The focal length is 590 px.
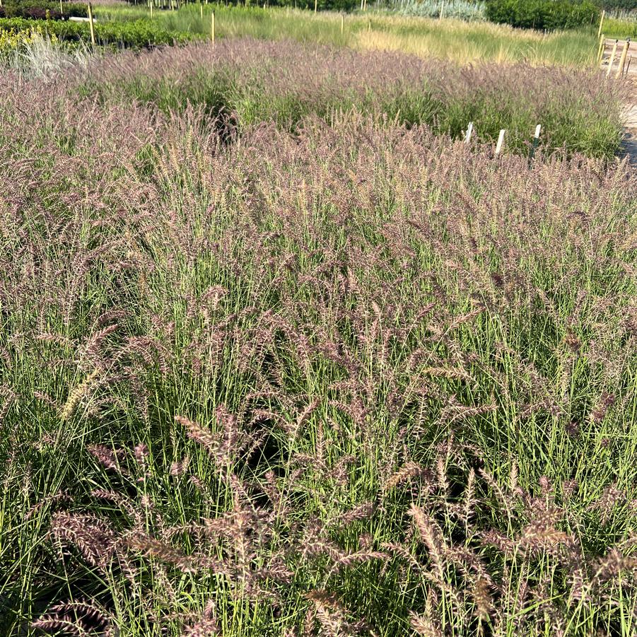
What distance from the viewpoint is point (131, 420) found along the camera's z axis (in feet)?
6.66

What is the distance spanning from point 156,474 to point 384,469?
713 millimetres

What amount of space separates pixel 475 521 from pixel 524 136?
624 cm

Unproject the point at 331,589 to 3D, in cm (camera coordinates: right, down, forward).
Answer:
(3, 68, 147)

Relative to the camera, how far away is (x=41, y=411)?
190 cm

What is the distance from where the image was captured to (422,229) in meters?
2.57

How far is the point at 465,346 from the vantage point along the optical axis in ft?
7.81

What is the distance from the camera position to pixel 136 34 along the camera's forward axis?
38.8ft

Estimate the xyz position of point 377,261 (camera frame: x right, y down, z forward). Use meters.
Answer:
(0.27, -0.26, 2.71)

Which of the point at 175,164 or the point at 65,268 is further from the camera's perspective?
the point at 175,164

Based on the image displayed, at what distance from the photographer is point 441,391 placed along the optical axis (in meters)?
2.18

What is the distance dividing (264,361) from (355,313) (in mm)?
637

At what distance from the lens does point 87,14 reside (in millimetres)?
20375

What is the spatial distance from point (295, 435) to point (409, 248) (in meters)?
1.71

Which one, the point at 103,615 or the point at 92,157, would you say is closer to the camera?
the point at 103,615

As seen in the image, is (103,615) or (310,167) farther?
(310,167)

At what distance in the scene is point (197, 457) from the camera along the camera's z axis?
2000 mm

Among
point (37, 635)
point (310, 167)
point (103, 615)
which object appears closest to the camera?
point (103, 615)

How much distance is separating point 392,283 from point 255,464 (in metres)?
0.97

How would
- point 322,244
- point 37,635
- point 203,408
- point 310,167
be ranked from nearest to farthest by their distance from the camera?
point 37,635 → point 203,408 → point 322,244 → point 310,167

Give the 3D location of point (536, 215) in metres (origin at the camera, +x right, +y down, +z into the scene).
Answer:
(1.20, -0.56, 3.22)

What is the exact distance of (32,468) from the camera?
1.85 metres

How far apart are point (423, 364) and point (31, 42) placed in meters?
10.0
